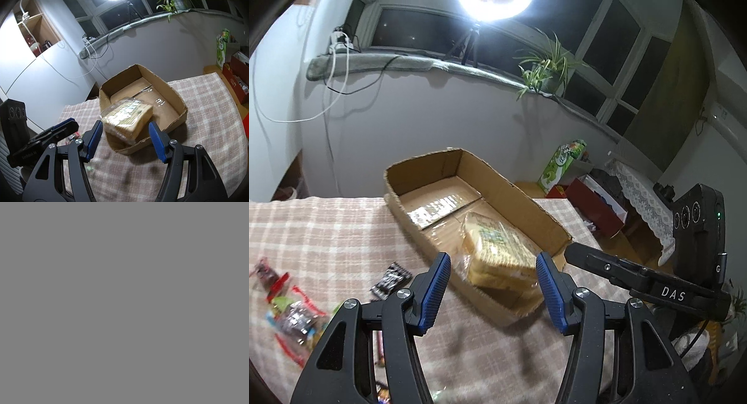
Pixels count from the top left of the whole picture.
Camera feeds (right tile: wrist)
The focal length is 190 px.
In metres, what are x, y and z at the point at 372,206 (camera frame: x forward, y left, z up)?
(0.249, 0.185, 0.000)

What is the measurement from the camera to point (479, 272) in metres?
0.165

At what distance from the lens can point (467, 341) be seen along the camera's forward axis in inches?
6.82

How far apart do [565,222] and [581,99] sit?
5.550 ft

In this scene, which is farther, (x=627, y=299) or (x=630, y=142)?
(x=630, y=142)

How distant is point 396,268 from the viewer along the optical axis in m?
0.198

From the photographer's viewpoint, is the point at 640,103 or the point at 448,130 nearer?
the point at 448,130

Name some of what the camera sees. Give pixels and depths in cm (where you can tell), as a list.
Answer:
- cardboard box [485,199]: 34.7 cm
- checked tablecloth [327,230]

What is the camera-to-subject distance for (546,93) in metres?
0.625

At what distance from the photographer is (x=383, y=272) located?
19.3cm

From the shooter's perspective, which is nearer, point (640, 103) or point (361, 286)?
point (361, 286)

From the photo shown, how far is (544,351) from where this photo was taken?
185 millimetres

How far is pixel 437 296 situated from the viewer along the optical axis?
0.085 meters

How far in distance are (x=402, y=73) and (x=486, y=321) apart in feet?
2.051

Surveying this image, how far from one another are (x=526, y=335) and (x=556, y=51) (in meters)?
0.860

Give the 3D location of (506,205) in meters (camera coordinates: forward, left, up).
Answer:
(0.325, -0.021, 0.002)

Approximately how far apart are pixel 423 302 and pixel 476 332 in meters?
0.154

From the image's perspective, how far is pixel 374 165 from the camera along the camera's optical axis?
23.18 inches
